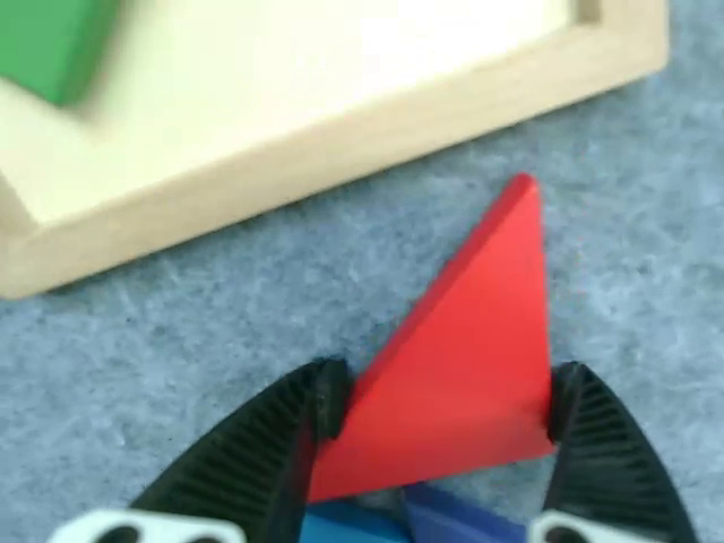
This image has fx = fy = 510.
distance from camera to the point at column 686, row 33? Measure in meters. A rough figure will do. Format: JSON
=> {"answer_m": 0.08}
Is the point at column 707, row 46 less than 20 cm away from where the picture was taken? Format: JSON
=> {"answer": true}
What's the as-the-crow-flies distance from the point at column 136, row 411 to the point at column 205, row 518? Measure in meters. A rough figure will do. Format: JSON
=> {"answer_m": 0.05}
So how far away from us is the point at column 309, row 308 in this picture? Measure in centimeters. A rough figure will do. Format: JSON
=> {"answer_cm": 11}
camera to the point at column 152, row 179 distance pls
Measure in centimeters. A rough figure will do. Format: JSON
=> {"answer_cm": 9}
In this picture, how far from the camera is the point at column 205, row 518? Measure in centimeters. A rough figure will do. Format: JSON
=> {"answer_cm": 8}
